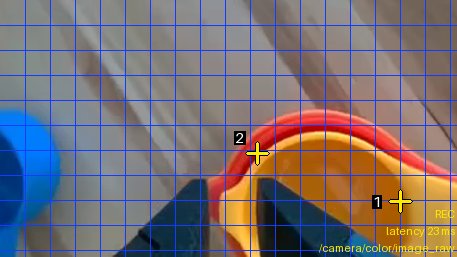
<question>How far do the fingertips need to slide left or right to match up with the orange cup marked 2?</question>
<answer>1.5 cm right.</answer>
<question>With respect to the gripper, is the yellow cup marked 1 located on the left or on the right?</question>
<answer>Right.</answer>
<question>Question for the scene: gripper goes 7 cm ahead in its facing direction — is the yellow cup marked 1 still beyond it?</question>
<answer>No.</answer>
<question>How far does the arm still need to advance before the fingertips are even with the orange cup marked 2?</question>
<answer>7.2 cm.</answer>
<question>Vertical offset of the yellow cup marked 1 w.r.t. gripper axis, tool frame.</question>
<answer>3.3 cm down.</answer>
